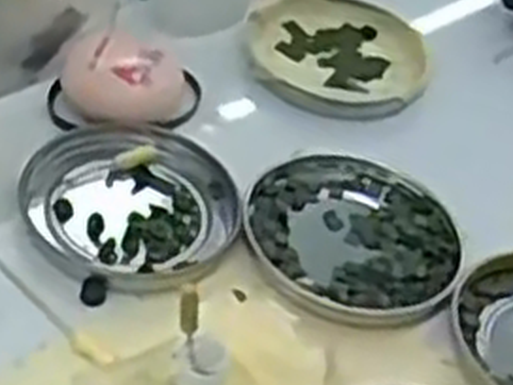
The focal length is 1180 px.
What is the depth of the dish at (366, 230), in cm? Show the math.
Edges: (247, 242), (461, 242)
Physical span ≈ 7.9 cm
Apparent span = 461 - 247 = 214 px
Depth = focal length · physical span / apparent span = 1180 · 7.9 / 214 = 43.6 cm
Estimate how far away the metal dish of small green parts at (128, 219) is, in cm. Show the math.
Edges: (18, 207), (241, 207)
Physical span ≈ 8.3 cm
Apparent span = 241 - 18 = 223 px
Depth = focal length · physical span / apparent span = 1180 · 8.3 / 223 = 43.9 cm
